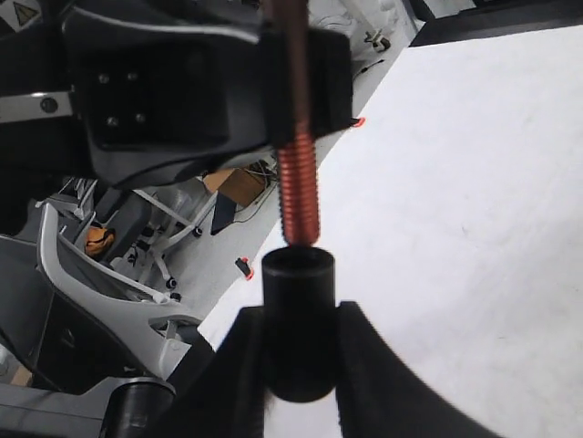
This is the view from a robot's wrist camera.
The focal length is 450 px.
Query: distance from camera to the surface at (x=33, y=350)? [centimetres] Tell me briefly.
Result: Depth: 113.7 centimeters.
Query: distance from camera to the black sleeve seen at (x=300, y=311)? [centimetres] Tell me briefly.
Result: Depth: 9.7 centimeters.
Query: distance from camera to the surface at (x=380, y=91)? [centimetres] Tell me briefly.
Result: Depth: 75.0 centimeters.
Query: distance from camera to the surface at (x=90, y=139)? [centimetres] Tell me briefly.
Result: Depth: 13.6 centimeters.
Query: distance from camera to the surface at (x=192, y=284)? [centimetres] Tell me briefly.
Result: Depth: 273.9 centimeters.
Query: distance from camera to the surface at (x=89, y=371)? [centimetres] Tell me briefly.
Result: Depth: 120.8 centimeters.
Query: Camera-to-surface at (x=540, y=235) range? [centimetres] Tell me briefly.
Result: 40.3 centimeters from the camera.
